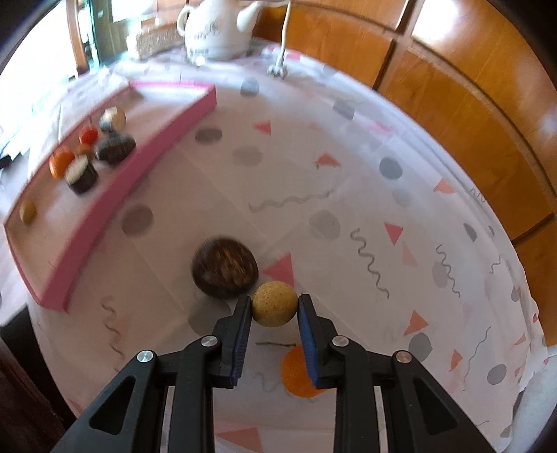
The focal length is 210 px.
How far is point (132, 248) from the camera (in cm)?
15.0
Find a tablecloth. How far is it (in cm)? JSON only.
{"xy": [348, 174], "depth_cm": 21.7}
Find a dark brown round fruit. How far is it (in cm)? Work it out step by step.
Position in the image: (225, 267)
Edge pixels: (194, 282), (251, 253)
Span in the image = sqrt((251 - 194)^2 + (282 - 253)^2) = 64 px
True span: about 4.4 cm
Distance from the camera = focal length * true span / span in the image = 210 * 4.4 / 64 = 14.4 cm
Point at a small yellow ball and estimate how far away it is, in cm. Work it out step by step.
Position in the image: (275, 304)
Edge pixels: (274, 281), (274, 327)
Span in the image = 327 - 281 = 46 px
True span: about 2.6 cm
Distance from the camera = focal length * true span / span in the image = 210 * 2.6 / 46 = 11.9 cm
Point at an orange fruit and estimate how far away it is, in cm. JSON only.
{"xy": [296, 376], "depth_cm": 10.9}
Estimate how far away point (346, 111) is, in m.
0.230
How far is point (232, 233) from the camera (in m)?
0.170
